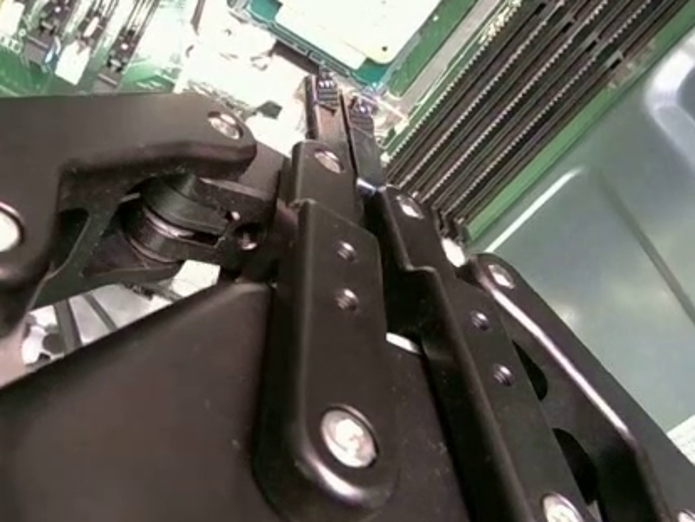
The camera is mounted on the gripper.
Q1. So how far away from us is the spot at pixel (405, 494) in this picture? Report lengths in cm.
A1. 7.7cm

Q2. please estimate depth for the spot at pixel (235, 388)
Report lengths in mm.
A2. 76mm

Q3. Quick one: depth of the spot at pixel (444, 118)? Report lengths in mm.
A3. 213mm

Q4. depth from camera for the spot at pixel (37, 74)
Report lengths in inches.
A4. 7.7in

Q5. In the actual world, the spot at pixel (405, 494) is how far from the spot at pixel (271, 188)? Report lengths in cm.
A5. 6.6cm

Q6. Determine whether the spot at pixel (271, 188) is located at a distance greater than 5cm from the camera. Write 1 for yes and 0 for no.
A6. 1

